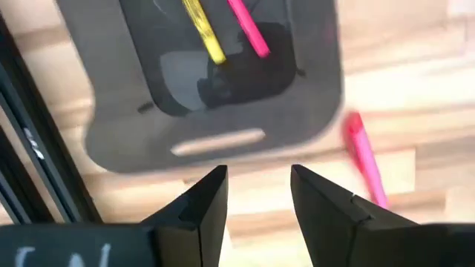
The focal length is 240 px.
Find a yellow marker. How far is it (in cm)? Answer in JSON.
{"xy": [202, 29], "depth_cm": 17.6}
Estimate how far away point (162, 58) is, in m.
0.191
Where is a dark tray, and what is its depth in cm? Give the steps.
Location: (111, 111)
Edge pixels: (92, 86), (343, 86)
Size in the image = 343 − 92 = 251 px
Real size ≈ 20.7 cm
Depth = focal length × real size ÷ size in the image = 240 × 20.7 ÷ 251 = 19.8 cm
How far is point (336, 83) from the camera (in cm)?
18.9
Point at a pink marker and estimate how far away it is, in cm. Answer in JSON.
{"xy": [247, 28], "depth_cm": 17.4}
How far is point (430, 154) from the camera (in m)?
0.203
